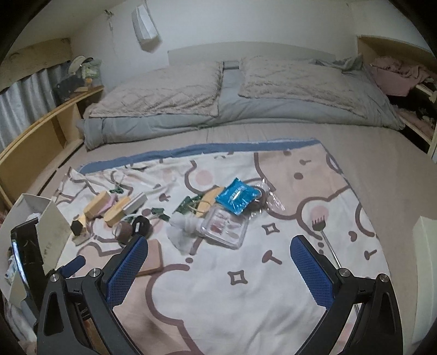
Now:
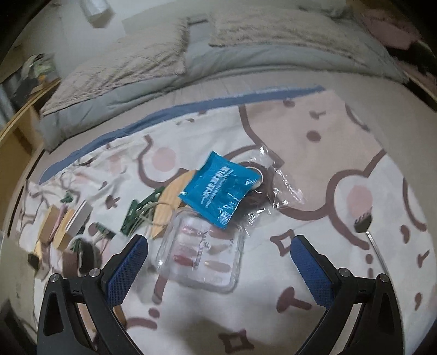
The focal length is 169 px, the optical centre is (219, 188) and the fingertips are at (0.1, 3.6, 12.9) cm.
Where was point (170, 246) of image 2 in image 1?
[208, 221]
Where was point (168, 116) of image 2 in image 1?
[207, 150]
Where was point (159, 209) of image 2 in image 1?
[201, 204]
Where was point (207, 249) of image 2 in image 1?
[227, 225]
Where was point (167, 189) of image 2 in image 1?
[206, 195]
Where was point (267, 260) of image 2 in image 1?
[258, 236]
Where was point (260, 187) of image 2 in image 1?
[260, 199]
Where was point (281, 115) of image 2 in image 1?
[280, 161]
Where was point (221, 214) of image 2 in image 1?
[237, 208]
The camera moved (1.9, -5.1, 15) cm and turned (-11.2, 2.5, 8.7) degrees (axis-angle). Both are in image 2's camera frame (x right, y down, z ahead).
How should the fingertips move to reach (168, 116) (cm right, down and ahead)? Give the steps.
Same point in image 1: (207, 150)
Lens distortion: too large to triangulate
Depth by eye ~ 29.9 cm
Right of the camera ~ -10.0 cm
Down from the camera ~ -14.0 cm
Offset = (right, down, depth) - fingertips = (-10.0, -14.0, 29.9) - (0.1, 3.6, 12.9) = (-10.1, -17.6, 17.0) cm
Between the fingers? no
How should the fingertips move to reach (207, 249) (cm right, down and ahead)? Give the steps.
Same point in image 1: (227, 225)
Lens distortion: small
Without the rotation = (227, 225) rotated by (11.2, -2.5, -8.7) degrees = (222, 190)
Parallax in y = 190 - 249 = -59 px
Pixels from centre = 190 - 188 = 2 px
Depth = (focal length * move down - pixels from centre * move ahead) / parallax = (169 * (-5.1) - 2 * 15) / (-59) = (-861.9 - 30) / (-59) = -891.9 / (-59) = 15.1 cm
Right of the camera ~ -1.2 cm
Down from the camera ~ 5.7 cm
Offset = (right, down, depth) - fingertips = (-1.2, 5.7, 15.1) - (0.1, 3.6, 12.9) = (-1.3, 2.1, 2.2) cm
Between the fingers? no
